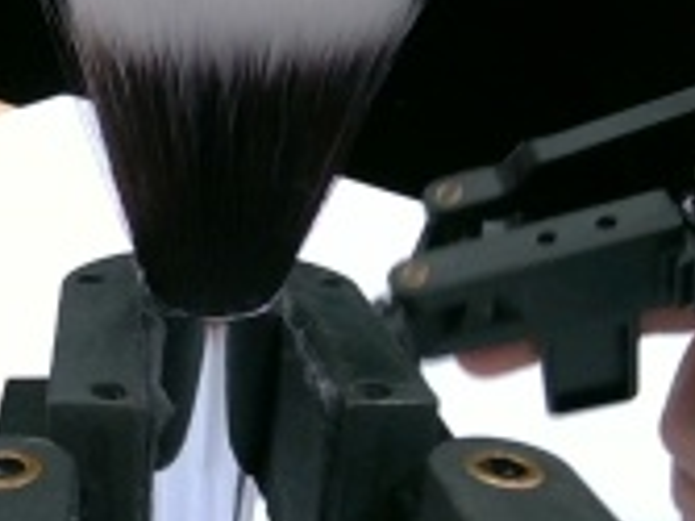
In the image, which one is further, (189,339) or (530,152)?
(530,152)

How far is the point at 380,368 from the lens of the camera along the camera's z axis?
0.280 feet

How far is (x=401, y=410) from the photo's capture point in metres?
0.08

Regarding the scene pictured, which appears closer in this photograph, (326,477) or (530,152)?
(326,477)

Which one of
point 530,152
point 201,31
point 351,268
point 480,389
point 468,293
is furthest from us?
point 351,268

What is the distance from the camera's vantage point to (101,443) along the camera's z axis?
7.7 cm

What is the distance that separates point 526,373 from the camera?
382mm

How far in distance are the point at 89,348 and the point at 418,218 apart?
40.8 cm

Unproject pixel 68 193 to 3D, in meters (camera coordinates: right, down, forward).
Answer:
(-0.139, -0.034, 0.440)

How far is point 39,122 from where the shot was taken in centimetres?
50.7

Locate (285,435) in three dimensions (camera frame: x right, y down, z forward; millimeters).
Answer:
(-6, 18, 93)

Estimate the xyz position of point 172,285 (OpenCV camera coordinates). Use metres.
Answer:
(-0.017, 0.002, 0.089)

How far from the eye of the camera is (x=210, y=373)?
3.65 inches

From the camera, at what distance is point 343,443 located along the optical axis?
8.0 cm

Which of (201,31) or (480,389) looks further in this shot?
(480,389)

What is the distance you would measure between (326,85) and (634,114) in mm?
132

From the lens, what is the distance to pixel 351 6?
81 mm

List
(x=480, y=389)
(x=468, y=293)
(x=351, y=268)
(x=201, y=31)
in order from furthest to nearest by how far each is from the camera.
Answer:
(x=351, y=268), (x=480, y=389), (x=468, y=293), (x=201, y=31)

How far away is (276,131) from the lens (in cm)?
8.1

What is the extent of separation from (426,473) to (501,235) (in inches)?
4.39

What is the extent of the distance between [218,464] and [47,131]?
17.36 inches

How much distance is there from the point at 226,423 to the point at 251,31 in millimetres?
41

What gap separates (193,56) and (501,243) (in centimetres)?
11.3
